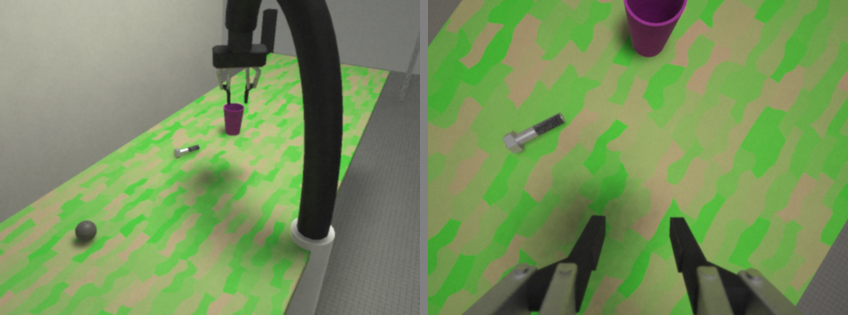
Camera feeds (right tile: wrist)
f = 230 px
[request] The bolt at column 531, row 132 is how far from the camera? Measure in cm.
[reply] approx. 30 centimeters
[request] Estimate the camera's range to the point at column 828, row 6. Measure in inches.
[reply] approx. 13 inches
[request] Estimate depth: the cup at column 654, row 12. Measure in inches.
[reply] approx. 12 inches
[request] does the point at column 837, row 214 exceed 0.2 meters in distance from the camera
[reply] yep
